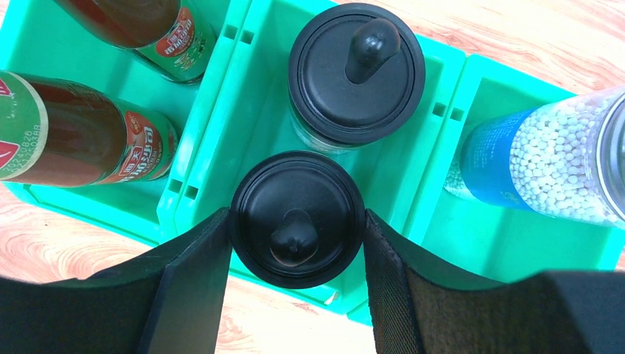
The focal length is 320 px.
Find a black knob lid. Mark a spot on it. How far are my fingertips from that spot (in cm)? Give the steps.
Where the fingertips would meet: at (297, 216), depth ≈ 14.9 cm
Black knob lid: at (376, 40), depth ≈ 9.7 cm
Ahead = object depth − fingertip depth = 9.7 − 14.9 = -5.2 cm
Right of the fingertips ≈ 2.6 cm
Down from the fingertips ≈ -6.1 cm
Total distance = √(ahead² + right² + down²) = √((-5.2)² + 2.6² + (-6.1)²) = 8.4 cm
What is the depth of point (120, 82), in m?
0.24
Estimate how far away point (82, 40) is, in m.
0.20
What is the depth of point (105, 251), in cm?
25.1
